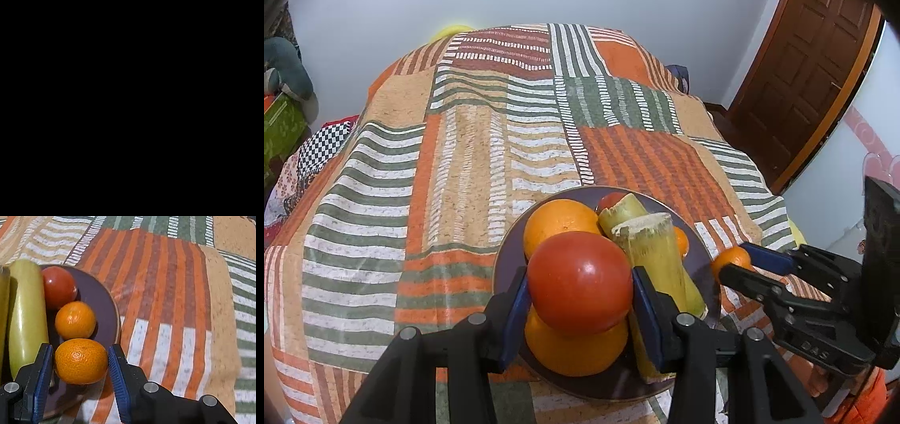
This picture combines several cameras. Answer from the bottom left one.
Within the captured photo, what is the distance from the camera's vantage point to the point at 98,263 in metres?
0.252

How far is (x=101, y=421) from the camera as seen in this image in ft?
0.459

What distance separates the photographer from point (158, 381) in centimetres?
16.8

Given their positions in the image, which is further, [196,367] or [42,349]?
[196,367]

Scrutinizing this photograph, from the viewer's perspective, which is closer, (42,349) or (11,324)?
(42,349)

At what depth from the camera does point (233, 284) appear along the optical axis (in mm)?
230

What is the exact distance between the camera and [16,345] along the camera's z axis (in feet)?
0.443

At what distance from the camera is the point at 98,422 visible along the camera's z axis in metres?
0.139

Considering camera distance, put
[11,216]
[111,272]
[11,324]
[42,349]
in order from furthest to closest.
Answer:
[11,216]
[111,272]
[11,324]
[42,349]

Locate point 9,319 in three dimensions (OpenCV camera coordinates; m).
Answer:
(-0.094, 0.001, 0.139)

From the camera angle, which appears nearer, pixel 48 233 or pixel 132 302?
pixel 132 302

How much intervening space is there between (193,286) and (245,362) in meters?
0.106

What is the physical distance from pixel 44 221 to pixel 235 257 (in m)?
0.338

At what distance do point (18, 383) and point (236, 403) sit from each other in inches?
7.04

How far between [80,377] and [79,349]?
0.017 meters

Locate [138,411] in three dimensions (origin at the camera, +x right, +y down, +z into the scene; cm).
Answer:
(0.6, 3.6, 7.4)

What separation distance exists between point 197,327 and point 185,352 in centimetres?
3.2

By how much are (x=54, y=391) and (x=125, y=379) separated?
0.280 ft

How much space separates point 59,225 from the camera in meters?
0.308

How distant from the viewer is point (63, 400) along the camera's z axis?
0.138 meters

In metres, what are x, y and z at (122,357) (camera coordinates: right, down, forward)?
(-0.002, 0.020, 0.108)

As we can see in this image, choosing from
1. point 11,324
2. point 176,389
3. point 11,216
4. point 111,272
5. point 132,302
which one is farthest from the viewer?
point 11,216

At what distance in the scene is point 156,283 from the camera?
0.225m
